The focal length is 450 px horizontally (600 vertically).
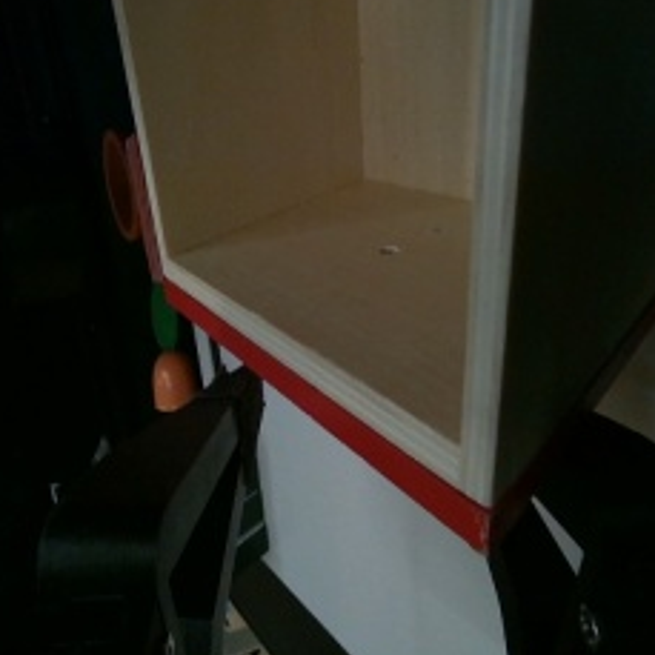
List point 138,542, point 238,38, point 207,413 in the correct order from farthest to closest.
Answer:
point 238,38
point 207,413
point 138,542

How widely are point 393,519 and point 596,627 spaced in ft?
0.606

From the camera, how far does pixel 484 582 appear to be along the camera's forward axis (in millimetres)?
211

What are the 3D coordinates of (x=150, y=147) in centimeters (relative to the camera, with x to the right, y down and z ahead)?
(-5.4, -4.1, 13.5)

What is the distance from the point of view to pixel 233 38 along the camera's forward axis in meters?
0.147

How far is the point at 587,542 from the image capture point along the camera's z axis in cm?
7.7

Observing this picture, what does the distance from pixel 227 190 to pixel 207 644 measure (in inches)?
4.05

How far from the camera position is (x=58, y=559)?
0.231 ft

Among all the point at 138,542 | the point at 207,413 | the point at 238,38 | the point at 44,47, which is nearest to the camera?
the point at 138,542

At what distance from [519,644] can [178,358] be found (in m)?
0.381

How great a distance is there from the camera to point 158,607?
2.93 inches

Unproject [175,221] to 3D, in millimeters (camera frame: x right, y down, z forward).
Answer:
(-48, -25, 142)

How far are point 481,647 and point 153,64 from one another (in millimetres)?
237

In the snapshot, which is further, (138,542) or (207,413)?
(207,413)

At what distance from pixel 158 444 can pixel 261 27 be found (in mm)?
113

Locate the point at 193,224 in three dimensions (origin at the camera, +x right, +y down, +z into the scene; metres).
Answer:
(-0.044, -0.025, 0.146)

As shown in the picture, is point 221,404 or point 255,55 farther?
point 255,55

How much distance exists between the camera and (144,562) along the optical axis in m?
0.071

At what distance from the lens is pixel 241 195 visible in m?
0.156

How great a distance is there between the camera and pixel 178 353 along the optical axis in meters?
0.436

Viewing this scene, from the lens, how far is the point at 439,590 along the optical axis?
238mm

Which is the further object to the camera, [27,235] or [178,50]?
[27,235]

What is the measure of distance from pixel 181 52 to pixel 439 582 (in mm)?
218
